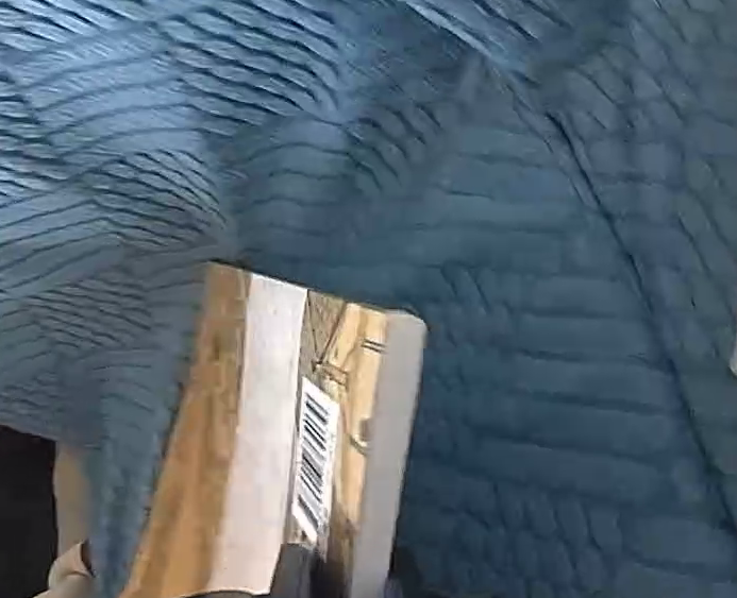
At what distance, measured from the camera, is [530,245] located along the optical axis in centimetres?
23.6

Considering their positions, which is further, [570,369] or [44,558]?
[44,558]

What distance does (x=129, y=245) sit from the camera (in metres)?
0.359

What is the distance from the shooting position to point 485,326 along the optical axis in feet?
0.792

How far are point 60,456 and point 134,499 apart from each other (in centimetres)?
10.9

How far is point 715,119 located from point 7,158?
266 mm

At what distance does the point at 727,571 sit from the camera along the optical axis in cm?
15.9

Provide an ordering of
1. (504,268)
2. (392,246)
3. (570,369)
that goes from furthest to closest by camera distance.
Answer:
(392,246) > (504,268) > (570,369)

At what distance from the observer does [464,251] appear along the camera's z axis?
258 mm

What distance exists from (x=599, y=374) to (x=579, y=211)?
51mm

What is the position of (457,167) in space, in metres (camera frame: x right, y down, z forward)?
(0.031, -0.046, 0.270)

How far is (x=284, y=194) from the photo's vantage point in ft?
1.084

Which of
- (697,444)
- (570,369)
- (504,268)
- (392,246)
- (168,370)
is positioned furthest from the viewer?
(168,370)

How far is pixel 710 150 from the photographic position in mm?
198

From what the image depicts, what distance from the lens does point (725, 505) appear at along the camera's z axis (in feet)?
0.552

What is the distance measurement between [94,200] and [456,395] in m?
0.189

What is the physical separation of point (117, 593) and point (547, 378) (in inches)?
11.59

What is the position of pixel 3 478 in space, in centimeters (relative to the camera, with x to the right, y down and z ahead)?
(-23.3, 11.1, 45.4)

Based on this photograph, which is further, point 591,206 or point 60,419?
point 60,419

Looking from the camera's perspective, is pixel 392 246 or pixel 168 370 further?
pixel 168 370

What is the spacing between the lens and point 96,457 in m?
0.455

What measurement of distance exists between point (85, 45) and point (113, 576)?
0.288m

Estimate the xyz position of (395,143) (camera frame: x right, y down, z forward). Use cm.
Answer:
(1.0, -5.9, 29.5)
